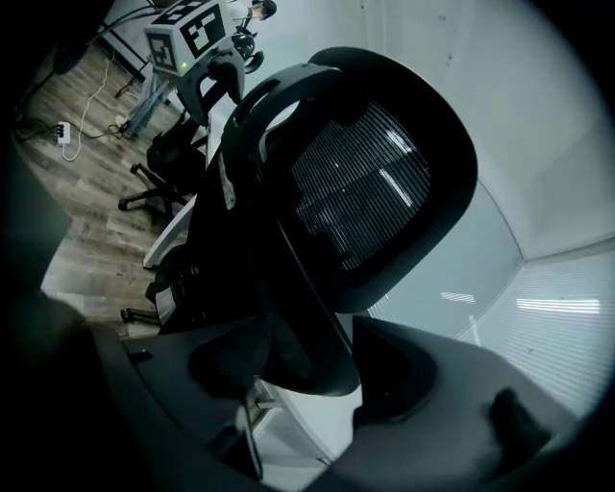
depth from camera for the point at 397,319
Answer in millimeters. 739 millimeters.
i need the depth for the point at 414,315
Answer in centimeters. 71 centimeters.
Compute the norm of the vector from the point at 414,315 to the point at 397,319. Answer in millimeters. 112 millimeters.
